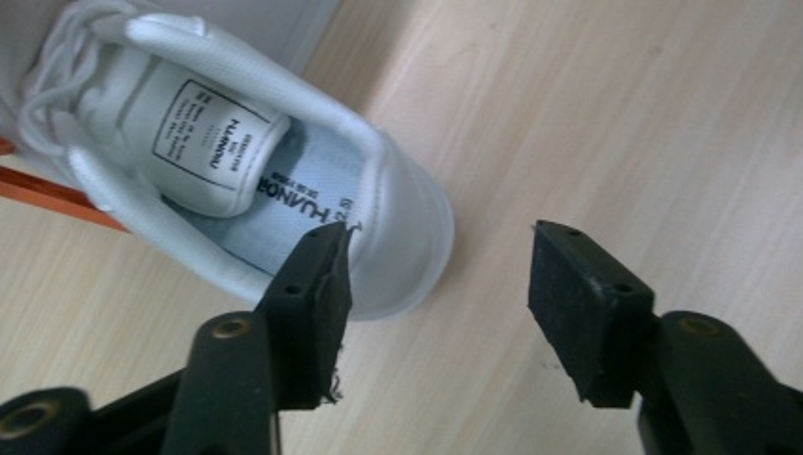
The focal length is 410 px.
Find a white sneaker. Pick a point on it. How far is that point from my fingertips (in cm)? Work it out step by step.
Where the fingertips would meet: pixel (438, 251), depth: about 11.2 cm
White sneaker: pixel (218, 156), depth: about 16.6 cm
Ahead = object depth - fingertip depth = 16.6 - 11.2 = 5.4 cm
Right of the fingertips: about -8.4 cm
Down from the fingertips: about -3.5 cm
Total distance = sqrt(ahead^2 + right^2 + down^2) = sqrt(5.4^2 + (-8.4)^2 + (-3.5)^2) = 10.6 cm
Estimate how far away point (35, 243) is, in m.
0.259
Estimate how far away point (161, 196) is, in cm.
18.0
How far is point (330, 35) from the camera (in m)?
0.237
